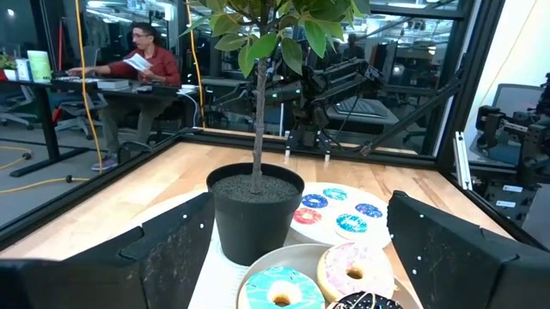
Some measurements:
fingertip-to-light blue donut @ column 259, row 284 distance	0.196 metres.
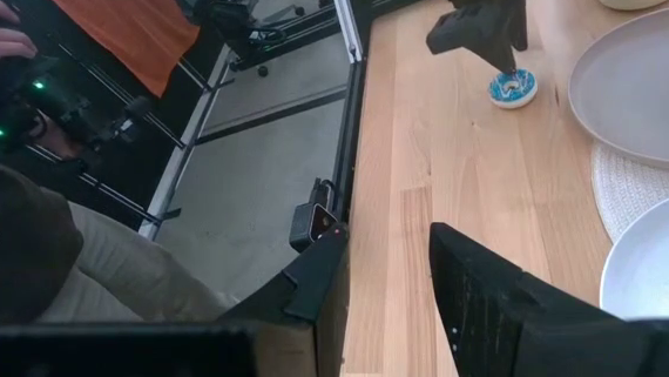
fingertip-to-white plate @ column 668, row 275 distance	0.259 metres.
